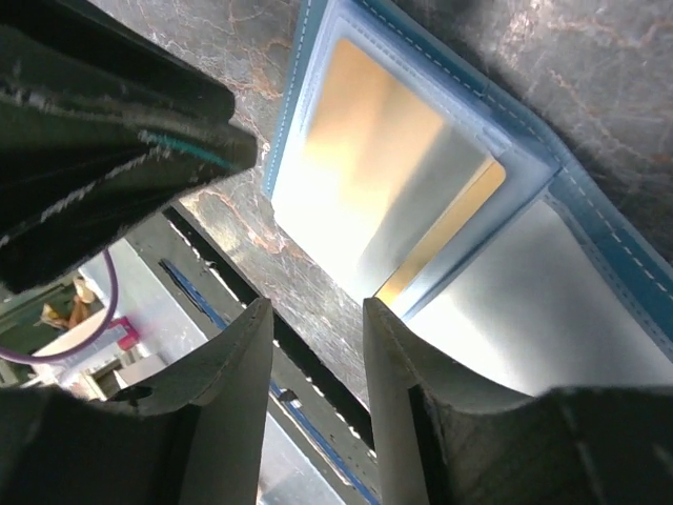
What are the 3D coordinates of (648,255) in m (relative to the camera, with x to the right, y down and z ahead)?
(0.068, 0.001, 0.101)

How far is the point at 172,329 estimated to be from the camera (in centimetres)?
49.2

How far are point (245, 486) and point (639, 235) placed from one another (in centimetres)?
10.1

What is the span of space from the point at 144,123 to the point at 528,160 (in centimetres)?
8.8

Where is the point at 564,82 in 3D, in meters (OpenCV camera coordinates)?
(0.048, -0.036, 0.097)

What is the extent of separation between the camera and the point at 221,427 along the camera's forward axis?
0.073 meters

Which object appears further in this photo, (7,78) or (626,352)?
(626,352)

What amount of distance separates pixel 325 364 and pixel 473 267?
15.1cm

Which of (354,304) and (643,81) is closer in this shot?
(643,81)

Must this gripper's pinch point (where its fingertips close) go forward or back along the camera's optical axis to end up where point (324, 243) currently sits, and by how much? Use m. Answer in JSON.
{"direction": "forward", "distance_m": 0.024}

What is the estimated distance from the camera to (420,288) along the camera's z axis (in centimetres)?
14.7

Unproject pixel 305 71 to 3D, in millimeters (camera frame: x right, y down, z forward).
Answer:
(-9, -55, 137)

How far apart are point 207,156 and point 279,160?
2.30 inches

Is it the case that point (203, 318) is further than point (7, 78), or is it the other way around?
point (203, 318)

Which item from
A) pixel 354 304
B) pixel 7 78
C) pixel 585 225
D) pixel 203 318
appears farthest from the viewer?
pixel 203 318

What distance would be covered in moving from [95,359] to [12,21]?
2.174 ft

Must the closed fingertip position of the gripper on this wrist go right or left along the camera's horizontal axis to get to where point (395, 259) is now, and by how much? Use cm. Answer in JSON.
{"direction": "right", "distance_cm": 2.5}

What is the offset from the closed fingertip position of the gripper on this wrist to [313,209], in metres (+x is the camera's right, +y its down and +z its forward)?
(-0.002, -0.033, 0.016)

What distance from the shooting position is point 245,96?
181mm

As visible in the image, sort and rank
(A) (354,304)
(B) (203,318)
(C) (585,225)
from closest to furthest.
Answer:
1. (C) (585,225)
2. (A) (354,304)
3. (B) (203,318)

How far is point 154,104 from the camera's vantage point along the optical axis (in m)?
0.108

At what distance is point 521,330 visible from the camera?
5.01 inches

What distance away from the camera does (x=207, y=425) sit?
0.212 ft

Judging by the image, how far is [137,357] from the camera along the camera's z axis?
2.578 ft

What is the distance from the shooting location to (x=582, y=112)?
9.7 centimetres

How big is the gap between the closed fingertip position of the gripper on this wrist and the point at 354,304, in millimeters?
56
